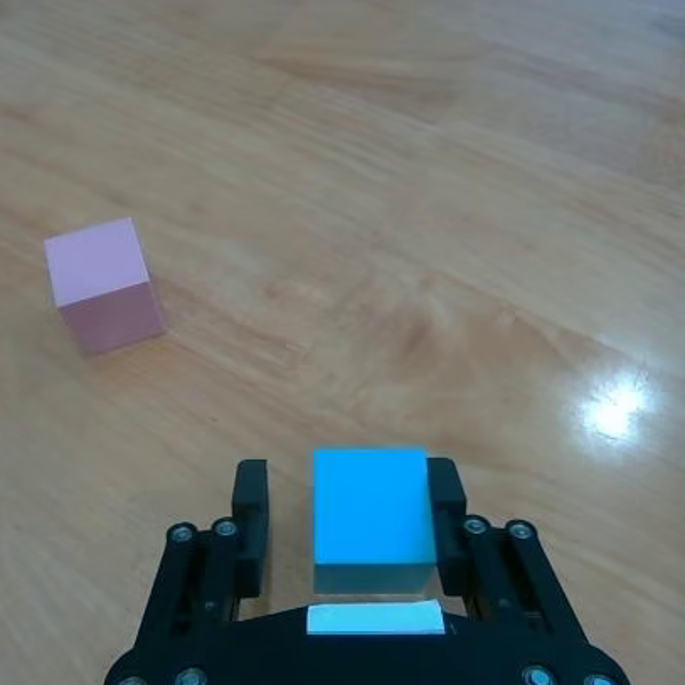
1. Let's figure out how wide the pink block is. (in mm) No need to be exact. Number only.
29
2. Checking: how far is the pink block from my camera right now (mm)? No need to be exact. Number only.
208
